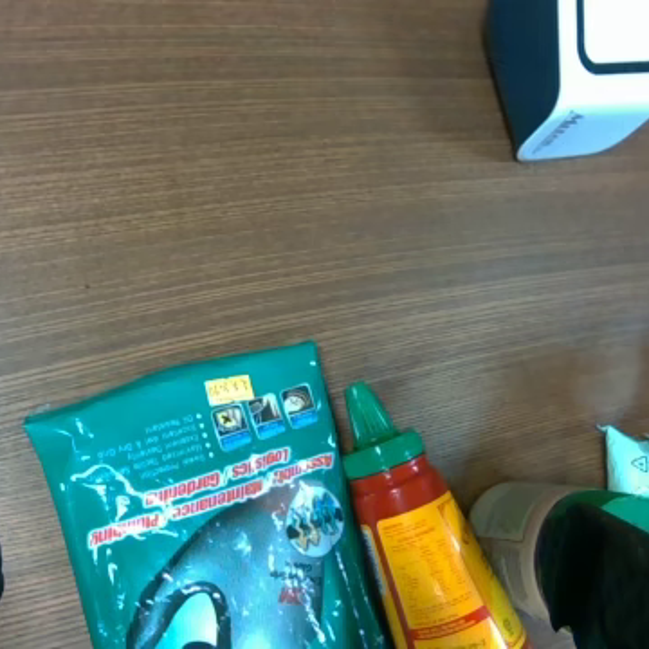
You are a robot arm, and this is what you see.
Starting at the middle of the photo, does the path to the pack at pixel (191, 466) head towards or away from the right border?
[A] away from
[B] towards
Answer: A
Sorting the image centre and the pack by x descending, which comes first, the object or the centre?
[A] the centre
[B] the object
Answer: A
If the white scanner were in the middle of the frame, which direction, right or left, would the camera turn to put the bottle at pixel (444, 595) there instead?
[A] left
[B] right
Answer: A
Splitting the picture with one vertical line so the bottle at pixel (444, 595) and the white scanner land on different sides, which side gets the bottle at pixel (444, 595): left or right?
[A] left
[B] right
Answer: A
